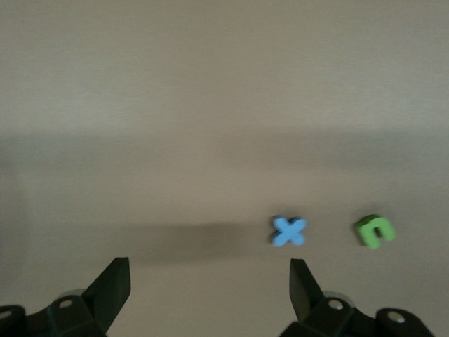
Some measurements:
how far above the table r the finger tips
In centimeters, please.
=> 6.2
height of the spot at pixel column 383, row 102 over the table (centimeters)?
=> 0.0
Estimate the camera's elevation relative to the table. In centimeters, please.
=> 21.5
